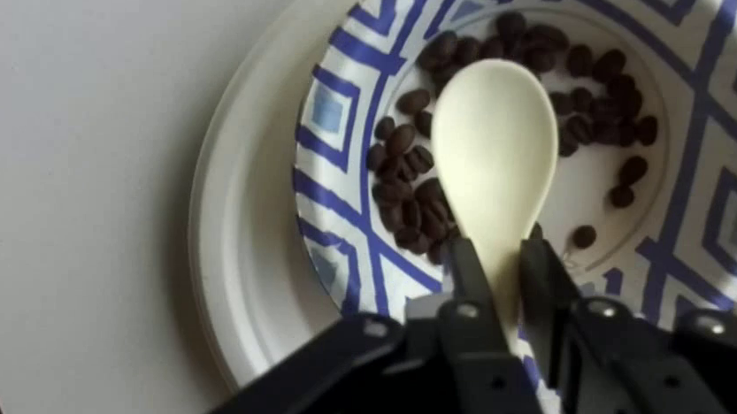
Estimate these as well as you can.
Input: i need the depth for the pale spoon located at x=495, y=141
I need it in cm. Return JSON.
Output: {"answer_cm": 17.9}
Input: Measure how far the pale spoon located at x=495, y=141 and the bowl located at x=707, y=98 are from each other. I need it in cm. Return JSON.
Output: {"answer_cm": 7.7}
Input: Find the distance between the bowl located at x=707, y=98 and the camera. I need it in cm. Return JSON.
Output: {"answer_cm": 20.3}
Input: I'd like to know the distance between point x=563, y=217 and point x=470, y=12. I need it in cm. Return JSON.
Output: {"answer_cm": 8.0}
Input: distance from point x=478, y=272 to point x=594, y=356, in cm? Return JSON.
Output: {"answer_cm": 4.0}
Input: How far away from the viewer does point x=563, y=217 sit, in cm? Return JSON.
Output: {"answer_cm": 23.2}
Input: So how far away from us is point x=165, y=365 in this picture, in cm? Return JSON.
Output: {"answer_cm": 25.7}
